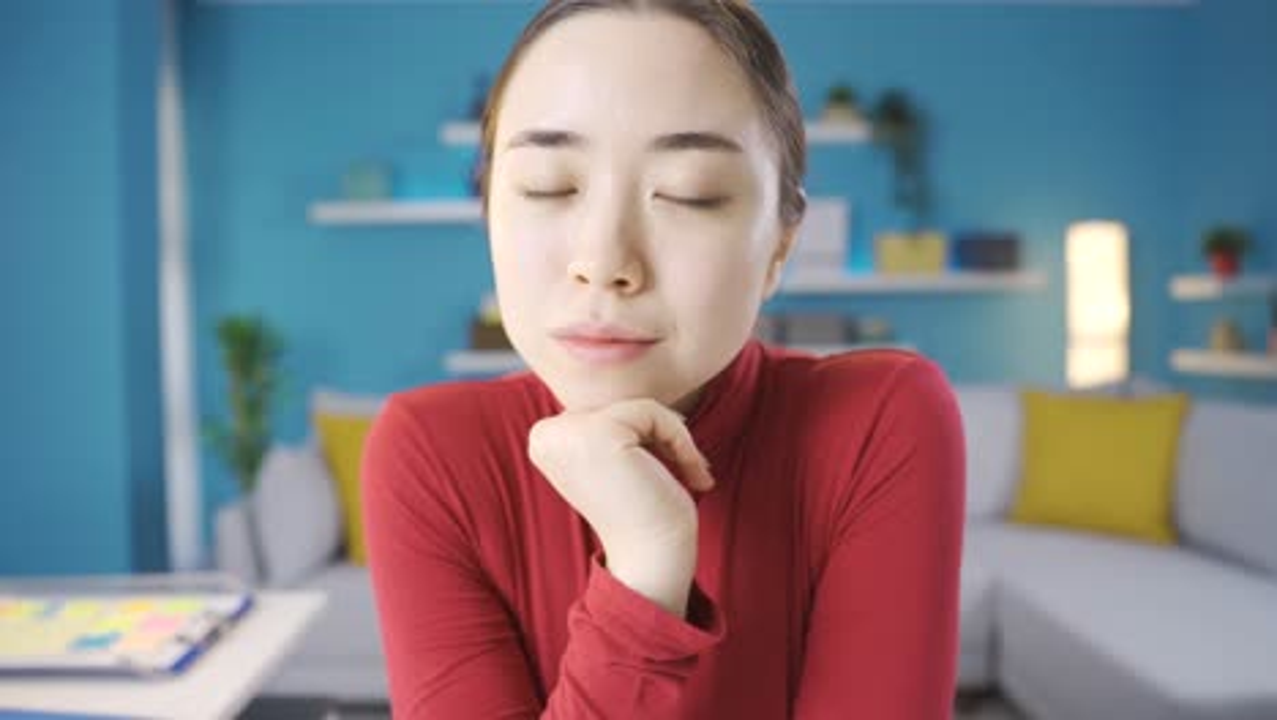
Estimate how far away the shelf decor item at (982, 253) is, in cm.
477.3
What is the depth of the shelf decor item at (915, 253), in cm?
479.3
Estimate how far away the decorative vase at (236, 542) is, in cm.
269.3
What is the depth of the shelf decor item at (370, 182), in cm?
469.9
